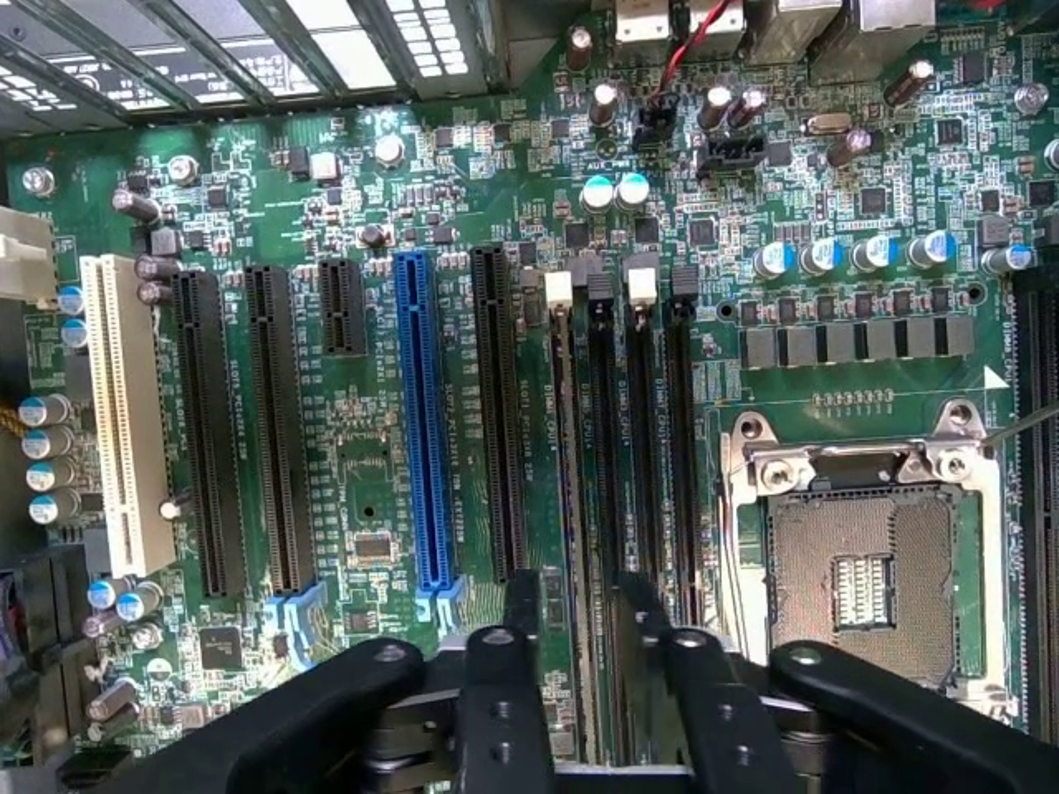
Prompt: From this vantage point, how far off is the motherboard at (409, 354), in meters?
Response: 0.173 meters

